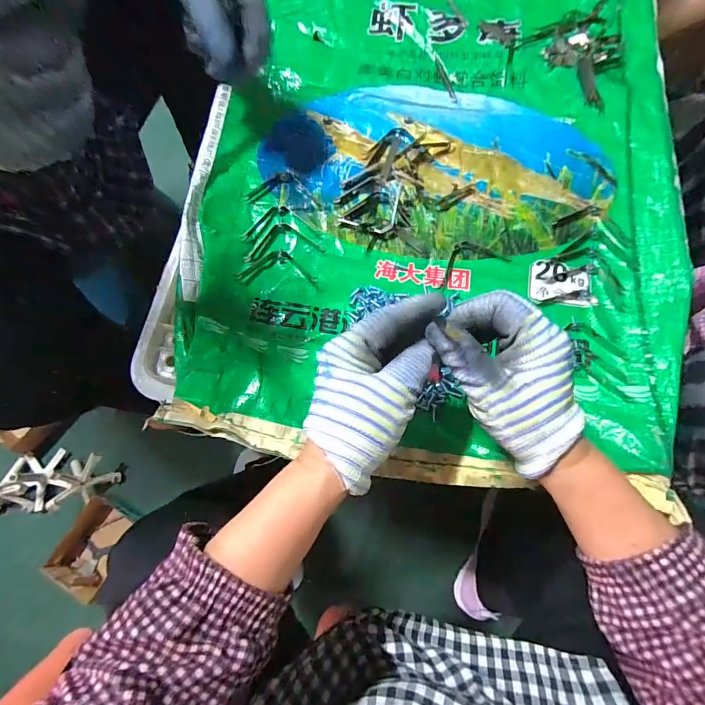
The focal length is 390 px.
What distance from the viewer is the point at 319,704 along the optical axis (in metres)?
0.347

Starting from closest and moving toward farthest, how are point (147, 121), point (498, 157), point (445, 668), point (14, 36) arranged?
point (14, 36) → point (445, 668) → point (498, 157) → point (147, 121)

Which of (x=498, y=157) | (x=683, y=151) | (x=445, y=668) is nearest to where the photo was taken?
(x=445, y=668)

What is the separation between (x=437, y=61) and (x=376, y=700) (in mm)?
660

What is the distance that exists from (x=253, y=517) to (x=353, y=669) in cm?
24.9

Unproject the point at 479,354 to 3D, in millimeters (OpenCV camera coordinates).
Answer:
(80, 1, 250)

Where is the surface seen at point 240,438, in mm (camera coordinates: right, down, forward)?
(-90, 69, 316)

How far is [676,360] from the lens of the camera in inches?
13.08

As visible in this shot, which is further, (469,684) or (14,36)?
(469,684)

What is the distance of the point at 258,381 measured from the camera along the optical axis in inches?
13.08

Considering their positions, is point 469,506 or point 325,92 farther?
point 469,506

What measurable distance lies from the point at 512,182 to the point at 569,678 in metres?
0.459

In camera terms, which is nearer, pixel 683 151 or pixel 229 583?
pixel 229 583

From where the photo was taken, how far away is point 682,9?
1.825 ft

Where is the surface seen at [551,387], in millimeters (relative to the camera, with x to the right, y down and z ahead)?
(120, 21, 238)

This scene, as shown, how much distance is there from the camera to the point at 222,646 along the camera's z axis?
0.222 meters

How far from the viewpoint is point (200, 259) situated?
1.217 ft

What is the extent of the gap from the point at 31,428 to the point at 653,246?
0.970 m

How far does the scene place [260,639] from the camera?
23.3 cm

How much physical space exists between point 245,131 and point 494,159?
0.271 meters

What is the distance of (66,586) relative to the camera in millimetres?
646

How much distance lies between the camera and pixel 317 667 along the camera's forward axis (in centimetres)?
35.2

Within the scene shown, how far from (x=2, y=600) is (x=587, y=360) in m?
1.063
